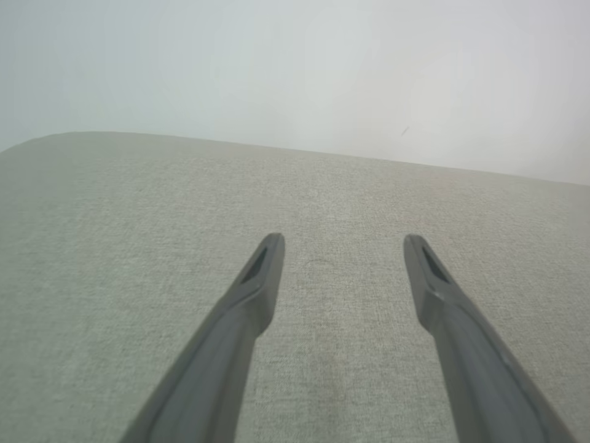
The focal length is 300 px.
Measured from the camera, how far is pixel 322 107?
546 mm

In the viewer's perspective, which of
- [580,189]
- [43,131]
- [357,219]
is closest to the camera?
[357,219]

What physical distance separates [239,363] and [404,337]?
14.3 centimetres

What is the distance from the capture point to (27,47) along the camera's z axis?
0.493 metres

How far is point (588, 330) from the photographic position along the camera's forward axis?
19.5cm

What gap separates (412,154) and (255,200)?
443mm

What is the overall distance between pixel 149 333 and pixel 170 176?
175 mm

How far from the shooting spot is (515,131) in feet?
1.878

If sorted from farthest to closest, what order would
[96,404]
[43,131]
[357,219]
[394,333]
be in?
1. [43,131]
2. [357,219]
3. [394,333]
4. [96,404]

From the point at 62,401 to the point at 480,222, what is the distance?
13.51 inches

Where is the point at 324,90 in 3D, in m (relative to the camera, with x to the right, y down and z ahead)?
(0.053, -0.237, 0.529)

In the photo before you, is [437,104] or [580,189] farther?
[437,104]

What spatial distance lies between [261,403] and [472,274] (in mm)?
183

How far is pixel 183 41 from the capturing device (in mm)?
487

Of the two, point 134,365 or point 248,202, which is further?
point 248,202

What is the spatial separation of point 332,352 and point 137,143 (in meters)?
0.347

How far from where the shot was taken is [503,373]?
55 millimetres

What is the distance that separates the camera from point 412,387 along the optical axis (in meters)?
0.161

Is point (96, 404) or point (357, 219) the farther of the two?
point (357, 219)

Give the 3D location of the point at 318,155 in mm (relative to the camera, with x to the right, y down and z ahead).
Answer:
(31, -89, 398)

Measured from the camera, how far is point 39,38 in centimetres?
48.6

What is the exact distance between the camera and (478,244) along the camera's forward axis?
0.257 meters

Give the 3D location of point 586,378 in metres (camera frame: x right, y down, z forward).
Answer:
(0.190, 0.104, 0.168)
